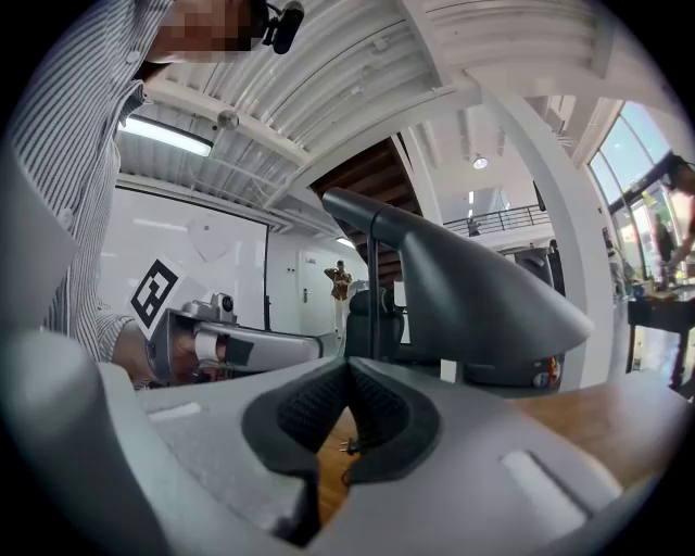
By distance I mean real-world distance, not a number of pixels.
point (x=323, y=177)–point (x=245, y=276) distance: 1.9 metres
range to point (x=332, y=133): 1.5 metres
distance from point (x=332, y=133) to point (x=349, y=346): 2.2 metres
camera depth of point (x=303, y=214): 2.9 metres
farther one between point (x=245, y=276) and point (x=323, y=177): Point (x=323, y=177)
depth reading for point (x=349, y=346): 1.2 metres
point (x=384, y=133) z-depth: 1.3 metres
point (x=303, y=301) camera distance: 3.6 metres
